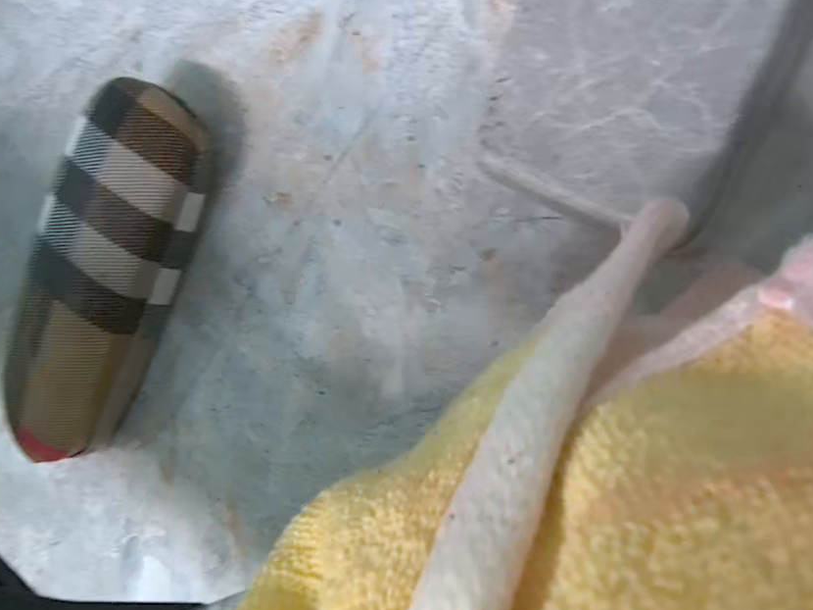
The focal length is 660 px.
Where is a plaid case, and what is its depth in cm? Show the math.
Location: (116, 239)
Opposite edges: (38, 461), (165, 91)
Size in the image = √((165 − 38)² + (461 − 91)²) = 391 px
Actual size ≈ 15.8 cm
Depth = focal length × actual size / size in the image = 660 × 15.8 / 391 = 26.7 cm
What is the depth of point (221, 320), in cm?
28.0
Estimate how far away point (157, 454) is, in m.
0.298
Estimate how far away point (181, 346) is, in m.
0.291
